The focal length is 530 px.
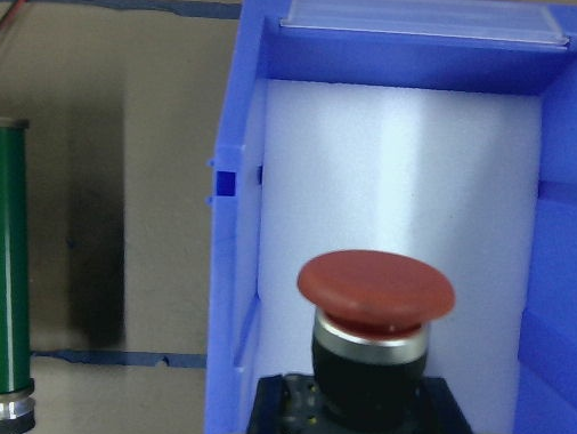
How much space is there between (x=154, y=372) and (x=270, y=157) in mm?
176

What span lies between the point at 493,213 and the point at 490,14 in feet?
0.386

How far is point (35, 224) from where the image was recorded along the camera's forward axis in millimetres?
366

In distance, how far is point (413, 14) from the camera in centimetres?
29.0

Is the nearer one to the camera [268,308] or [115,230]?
[268,308]

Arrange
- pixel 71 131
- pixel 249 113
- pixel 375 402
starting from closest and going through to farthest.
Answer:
pixel 375 402 < pixel 249 113 < pixel 71 131

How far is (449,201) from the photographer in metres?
0.329

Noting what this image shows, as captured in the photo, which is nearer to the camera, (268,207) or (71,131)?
(268,207)

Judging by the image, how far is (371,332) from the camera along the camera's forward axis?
0.433 feet

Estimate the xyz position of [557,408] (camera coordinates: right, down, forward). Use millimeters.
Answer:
(152, 108, 293)

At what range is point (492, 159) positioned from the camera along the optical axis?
0.325 metres

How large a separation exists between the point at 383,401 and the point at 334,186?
20.6 cm

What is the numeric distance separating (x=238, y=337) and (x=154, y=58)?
0.200 metres

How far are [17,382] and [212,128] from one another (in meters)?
0.191

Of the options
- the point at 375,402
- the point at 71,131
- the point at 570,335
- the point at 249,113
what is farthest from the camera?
the point at 71,131

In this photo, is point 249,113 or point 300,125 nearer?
point 249,113

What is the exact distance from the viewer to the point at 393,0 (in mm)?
298

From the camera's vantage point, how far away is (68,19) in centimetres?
35.1

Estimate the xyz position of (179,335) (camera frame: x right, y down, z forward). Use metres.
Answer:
(-0.076, 0.083, 0.374)

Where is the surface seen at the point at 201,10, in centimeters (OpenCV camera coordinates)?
(-5.7, -13.4, 34.8)

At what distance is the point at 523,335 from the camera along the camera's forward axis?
0.332 meters

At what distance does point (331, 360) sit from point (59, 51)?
307 mm

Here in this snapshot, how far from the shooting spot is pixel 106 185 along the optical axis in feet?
1.190
